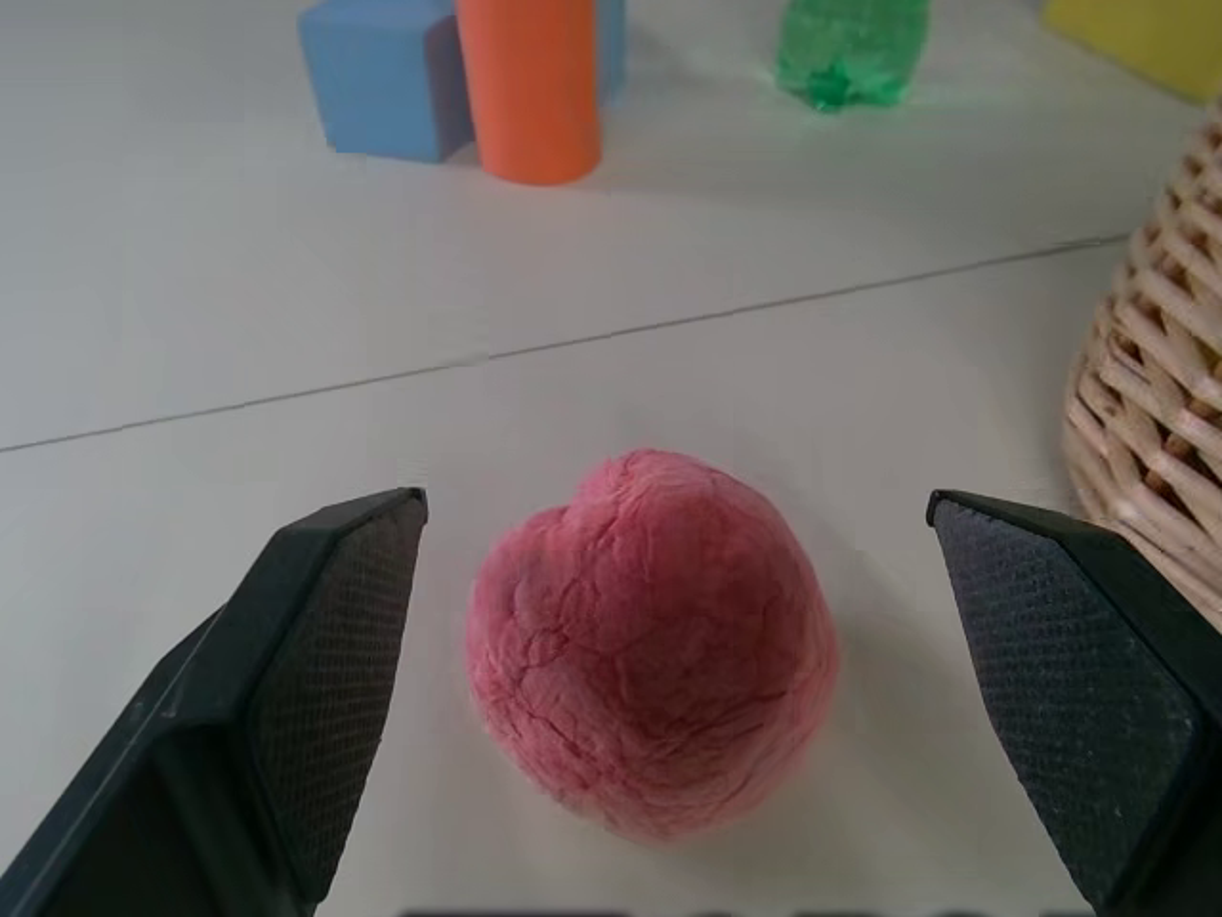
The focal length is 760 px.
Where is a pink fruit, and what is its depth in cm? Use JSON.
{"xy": [655, 640], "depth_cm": 10.9}
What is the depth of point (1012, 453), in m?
0.195
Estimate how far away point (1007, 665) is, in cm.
8.5
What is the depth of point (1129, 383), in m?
0.159
